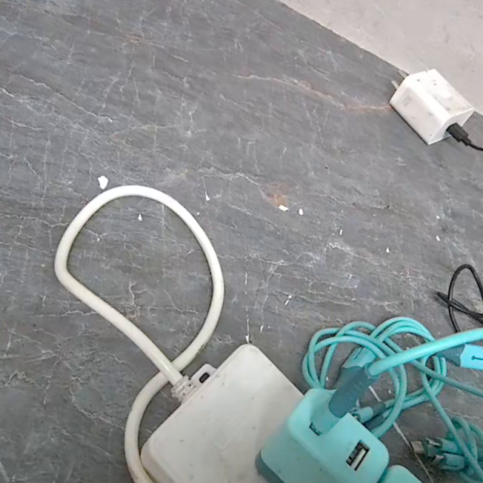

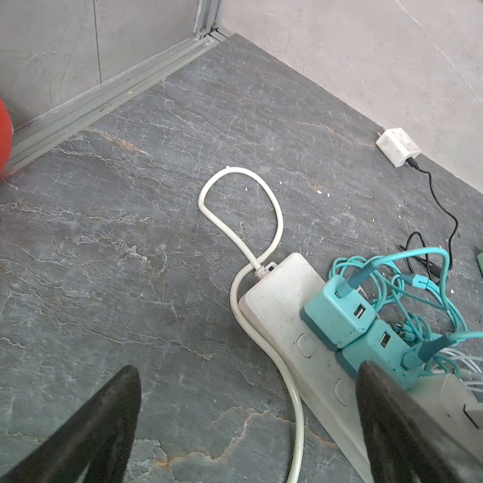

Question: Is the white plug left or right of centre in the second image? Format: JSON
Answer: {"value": "right"}

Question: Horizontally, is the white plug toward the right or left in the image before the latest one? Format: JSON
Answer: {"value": "right"}

